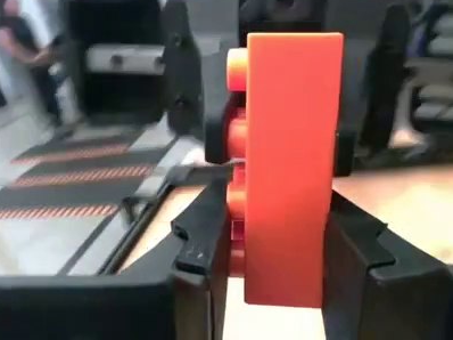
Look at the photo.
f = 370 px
The orange block at column 294, row 59 — how wide is it in reality? 0.019 m
The orange block at column 294, row 59 is how far from the camera? 0.078 m
Give me the longest visible dimension of the orange block at column 294, row 59. 0.063 m
